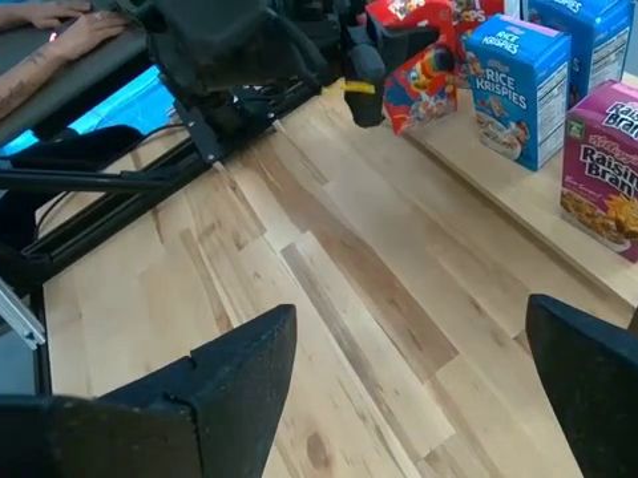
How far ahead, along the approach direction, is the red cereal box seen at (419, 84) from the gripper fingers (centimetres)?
About 32.0 centimetres along the axis.
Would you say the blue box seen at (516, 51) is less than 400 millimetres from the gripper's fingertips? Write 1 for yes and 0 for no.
1
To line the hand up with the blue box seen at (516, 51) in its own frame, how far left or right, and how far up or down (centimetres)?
In the gripper's frame, pointing the fingers straight at the blue box seen at (516, 51) calls for a shift of 9.2 centimetres to the right and 7.4 centimetres up.
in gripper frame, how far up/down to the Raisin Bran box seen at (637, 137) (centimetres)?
Shift 2.6 centimetres up.
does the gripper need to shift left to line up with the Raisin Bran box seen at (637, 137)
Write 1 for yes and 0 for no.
0
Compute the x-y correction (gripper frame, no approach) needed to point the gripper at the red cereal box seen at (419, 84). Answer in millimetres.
It's 35 millimetres to the right and 51 millimetres up.
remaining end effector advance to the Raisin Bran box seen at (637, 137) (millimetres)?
142 millimetres forward.
